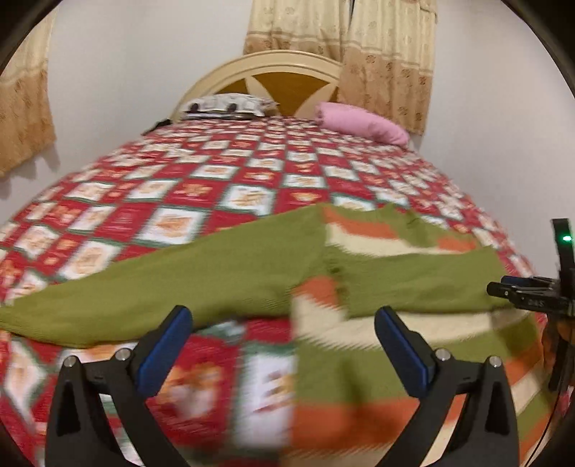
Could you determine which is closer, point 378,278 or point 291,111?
point 378,278

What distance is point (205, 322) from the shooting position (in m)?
0.170

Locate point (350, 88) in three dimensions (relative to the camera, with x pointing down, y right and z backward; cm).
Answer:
(-112.3, 50.1, -123.2)

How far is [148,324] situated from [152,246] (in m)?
0.125

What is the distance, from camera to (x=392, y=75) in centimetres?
110.7

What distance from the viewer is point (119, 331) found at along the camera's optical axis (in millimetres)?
140

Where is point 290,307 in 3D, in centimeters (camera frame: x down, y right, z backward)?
(5.4, 0.9, -18.4)

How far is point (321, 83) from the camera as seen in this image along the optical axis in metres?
1.252

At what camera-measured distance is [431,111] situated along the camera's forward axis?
1256 millimetres

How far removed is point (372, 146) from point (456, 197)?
0.505 m

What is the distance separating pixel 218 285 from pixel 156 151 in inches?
25.69

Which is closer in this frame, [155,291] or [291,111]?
[155,291]

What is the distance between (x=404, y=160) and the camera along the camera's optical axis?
0.797 m

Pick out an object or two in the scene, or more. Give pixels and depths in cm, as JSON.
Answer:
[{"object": "headboard", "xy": [284, 79], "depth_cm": 125.9}, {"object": "pink pillow", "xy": [359, 122], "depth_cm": 100.4}, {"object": "small green sweater", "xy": [230, 273], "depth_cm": 20.6}, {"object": "patterned pillow", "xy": [226, 106], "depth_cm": 112.3}]

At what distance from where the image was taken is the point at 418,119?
1.283m

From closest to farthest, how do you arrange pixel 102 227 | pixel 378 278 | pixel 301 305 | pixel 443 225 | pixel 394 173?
pixel 301 305 < pixel 378 278 < pixel 102 227 < pixel 443 225 < pixel 394 173

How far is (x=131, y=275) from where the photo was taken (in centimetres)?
19.2

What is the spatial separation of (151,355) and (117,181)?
502mm
